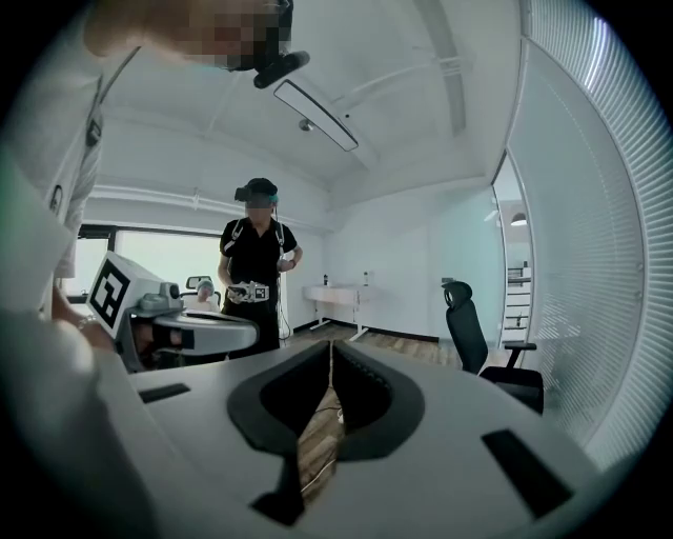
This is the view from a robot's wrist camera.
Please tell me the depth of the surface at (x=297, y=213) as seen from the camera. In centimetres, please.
About 295.4 cm.
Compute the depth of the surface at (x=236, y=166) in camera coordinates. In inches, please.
About 78.7 in.
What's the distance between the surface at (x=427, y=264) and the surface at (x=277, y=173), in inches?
About 121.2 in.
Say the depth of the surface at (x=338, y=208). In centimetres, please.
About 342.9 cm.
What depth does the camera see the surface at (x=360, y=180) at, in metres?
About 3.097 m.
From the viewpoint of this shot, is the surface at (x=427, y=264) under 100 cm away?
No.
